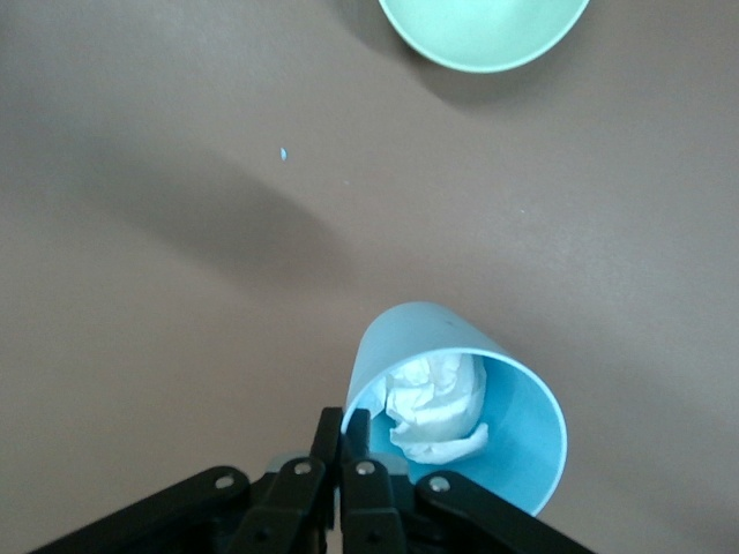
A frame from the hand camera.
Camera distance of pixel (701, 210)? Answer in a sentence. In this image, the depth of pixel (701, 210) is roughly 34 centimeters.
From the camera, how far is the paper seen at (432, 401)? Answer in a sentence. Along the camera's viewing axis, the paper seen at (432, 401) is 19 centimeters out.
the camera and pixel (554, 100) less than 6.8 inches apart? no
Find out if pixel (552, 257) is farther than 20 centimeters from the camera yes
